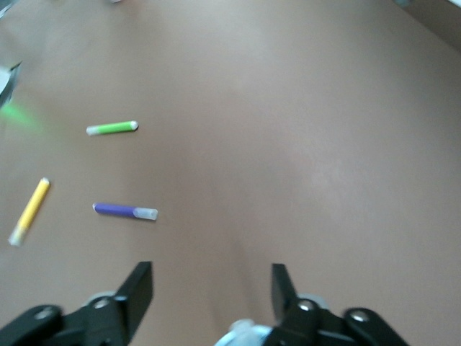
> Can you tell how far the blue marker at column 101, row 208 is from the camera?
approximately 17.8 inches
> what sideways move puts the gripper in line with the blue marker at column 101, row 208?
7.8 inches left
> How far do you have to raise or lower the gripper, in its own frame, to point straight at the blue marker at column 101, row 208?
1.2 inches down
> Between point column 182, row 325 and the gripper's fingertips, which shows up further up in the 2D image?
the gripper's fingertips
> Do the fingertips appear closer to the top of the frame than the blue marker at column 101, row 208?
no
